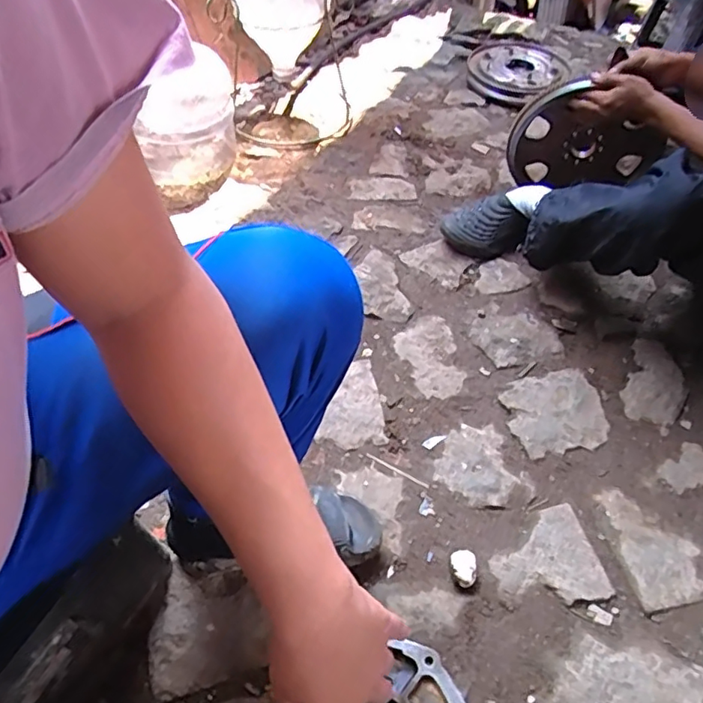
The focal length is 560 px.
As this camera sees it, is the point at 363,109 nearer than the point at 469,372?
No

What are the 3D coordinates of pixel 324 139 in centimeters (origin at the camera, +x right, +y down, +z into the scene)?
(-7.2, -55.8, 146.9)

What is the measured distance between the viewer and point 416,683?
0.53 metres

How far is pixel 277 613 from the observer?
1.197 feet

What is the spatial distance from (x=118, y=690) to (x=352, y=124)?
4.506 feet

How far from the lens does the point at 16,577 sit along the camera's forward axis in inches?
17.64

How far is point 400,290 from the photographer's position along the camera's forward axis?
1.18 meters

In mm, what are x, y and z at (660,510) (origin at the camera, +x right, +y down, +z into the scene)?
(488, 250, 884)

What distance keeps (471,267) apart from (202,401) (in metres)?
0.94

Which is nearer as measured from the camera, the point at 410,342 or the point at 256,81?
the point at 410,342

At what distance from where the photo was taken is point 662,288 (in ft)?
3.79

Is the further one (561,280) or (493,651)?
(561,280)

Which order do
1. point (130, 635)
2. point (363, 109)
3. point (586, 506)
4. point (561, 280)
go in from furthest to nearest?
1. point (363, 109)
2. point (561, 280)
3. point (586, 506)
4. point (130, 635)

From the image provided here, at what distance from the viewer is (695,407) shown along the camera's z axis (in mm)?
1018

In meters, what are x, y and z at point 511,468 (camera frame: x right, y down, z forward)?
(0.263, 0.193, 0.921)

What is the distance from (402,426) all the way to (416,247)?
45.6 cm

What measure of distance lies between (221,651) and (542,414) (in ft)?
2.06

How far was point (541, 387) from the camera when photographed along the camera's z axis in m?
1.01

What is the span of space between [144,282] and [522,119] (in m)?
1.11

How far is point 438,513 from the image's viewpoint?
0.88 meters

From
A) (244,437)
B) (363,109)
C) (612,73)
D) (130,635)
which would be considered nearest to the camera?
(244,437)

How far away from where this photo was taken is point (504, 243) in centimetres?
116.5

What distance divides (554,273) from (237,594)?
842 millimetres
